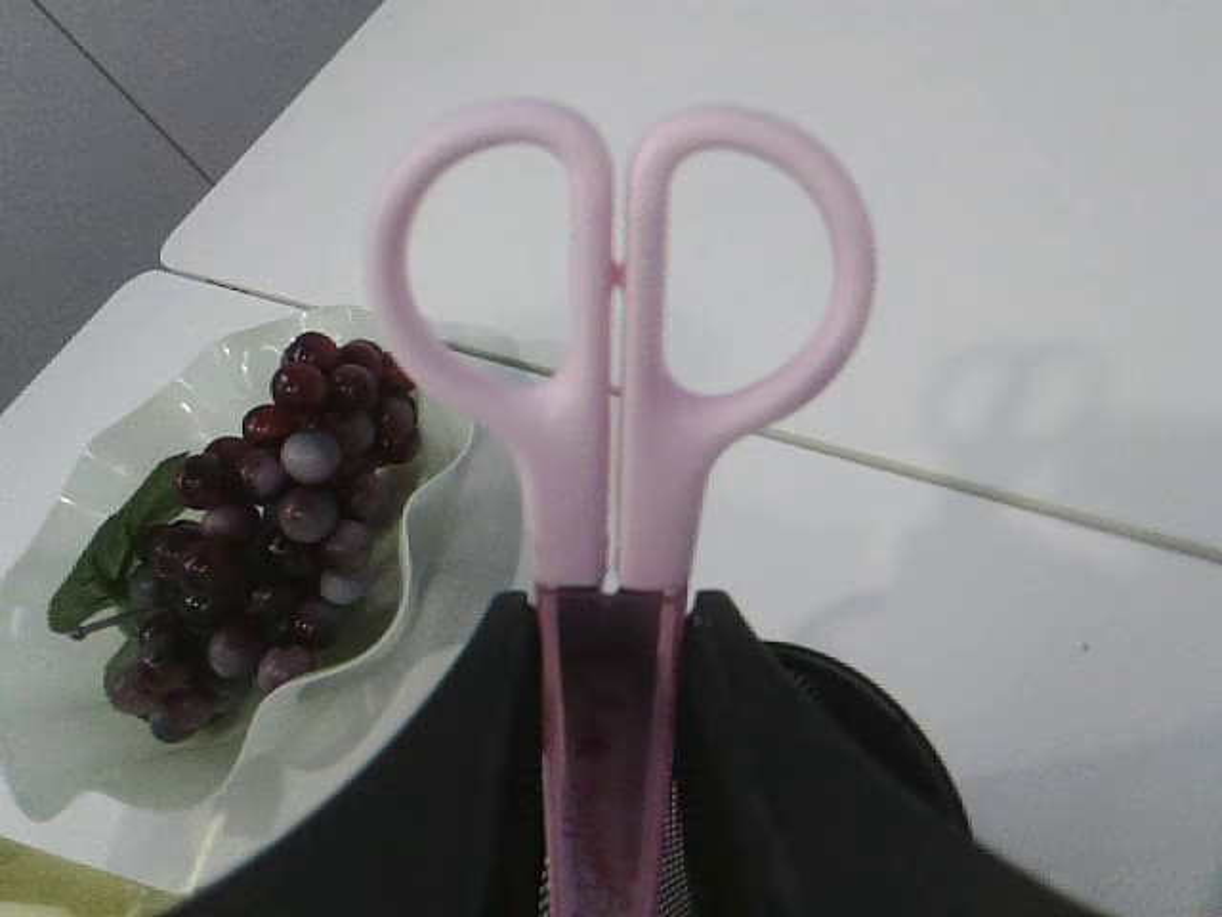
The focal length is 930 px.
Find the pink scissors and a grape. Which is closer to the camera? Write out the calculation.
Pink scissors: at (613, 648), depth ≈ 10.5 cm
Grape: at (312, 453), depth ≈ 31.2 cm
Comparison: 10.5 < 31.2
Closer to the camera: pink scissors
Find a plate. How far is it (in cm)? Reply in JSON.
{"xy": [65, 746], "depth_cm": 34.4}
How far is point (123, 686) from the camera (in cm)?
33.4
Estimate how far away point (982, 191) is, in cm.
36.8
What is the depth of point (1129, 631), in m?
0.25
